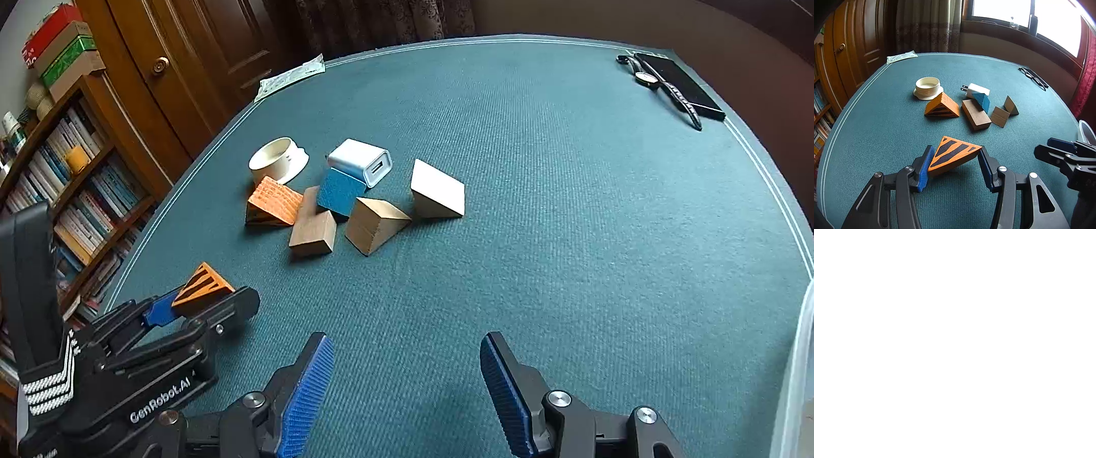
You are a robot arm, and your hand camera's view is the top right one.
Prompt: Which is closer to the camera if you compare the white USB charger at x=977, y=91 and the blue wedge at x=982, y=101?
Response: the blue wedge

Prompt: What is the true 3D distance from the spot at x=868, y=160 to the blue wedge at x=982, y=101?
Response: 20.2 cm

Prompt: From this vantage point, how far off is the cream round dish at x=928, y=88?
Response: 19.5 cm

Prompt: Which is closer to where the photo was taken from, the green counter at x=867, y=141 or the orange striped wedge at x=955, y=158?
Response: the orange striped wedge

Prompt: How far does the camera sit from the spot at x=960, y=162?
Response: 10.2 cm

